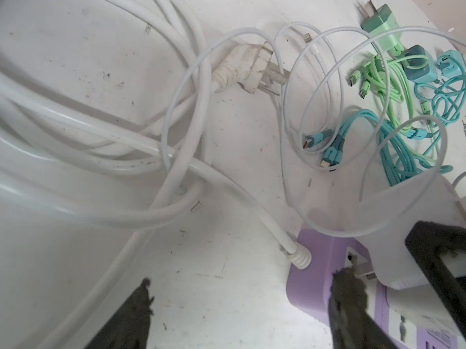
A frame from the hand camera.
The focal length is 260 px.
**Would you be wrong to say the white charger block at (406, 271) is in neither the centre nor the right of the picture?**
yes

**Gripper's trailing side when heading for the white charger block at (406, 271), camera view: right or left?**
left

